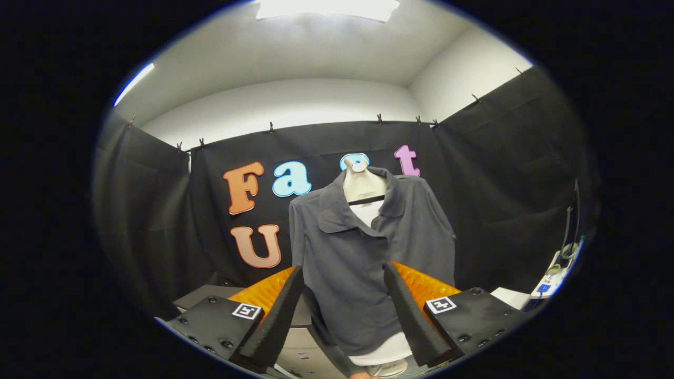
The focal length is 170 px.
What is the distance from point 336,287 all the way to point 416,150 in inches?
49.89

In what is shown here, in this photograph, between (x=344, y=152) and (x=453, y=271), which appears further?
(x=344, y=152)

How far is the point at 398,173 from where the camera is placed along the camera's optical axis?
115.8 cm

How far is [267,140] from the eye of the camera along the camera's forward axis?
1.072 meters

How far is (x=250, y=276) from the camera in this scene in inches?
34.46

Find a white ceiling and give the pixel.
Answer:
(295,58)

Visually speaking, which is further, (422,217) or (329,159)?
(329,159)

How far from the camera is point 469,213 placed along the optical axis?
1.063 metres

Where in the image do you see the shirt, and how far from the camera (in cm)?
(347, 263), 37.8 cm

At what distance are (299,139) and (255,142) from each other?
0.331 metres

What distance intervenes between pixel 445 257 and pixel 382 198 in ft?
0.971

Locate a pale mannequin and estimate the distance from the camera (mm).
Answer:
(363, 181), 494 mm

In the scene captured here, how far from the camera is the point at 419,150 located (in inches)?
48.97

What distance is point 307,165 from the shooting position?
1072 mm

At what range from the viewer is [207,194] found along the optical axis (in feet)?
2.964

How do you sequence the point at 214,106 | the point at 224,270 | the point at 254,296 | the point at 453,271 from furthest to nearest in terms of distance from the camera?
the point at 214,106
the point at 224,270
the point at 453,271
the point at 254,296

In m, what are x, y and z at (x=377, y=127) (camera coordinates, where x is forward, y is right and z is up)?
(1.227, 0.283, 0.585)

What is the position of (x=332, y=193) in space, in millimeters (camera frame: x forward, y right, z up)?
(454, -25, -5)

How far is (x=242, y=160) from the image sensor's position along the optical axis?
1004mm

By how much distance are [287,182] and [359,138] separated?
0.622 metres
